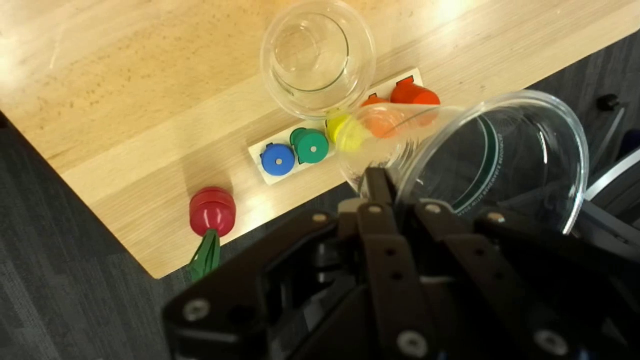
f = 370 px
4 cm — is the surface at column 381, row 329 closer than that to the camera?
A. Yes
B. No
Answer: B
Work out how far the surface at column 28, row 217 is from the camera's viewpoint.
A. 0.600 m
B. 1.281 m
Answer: B
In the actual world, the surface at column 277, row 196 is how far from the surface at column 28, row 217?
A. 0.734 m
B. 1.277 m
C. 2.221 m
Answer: B
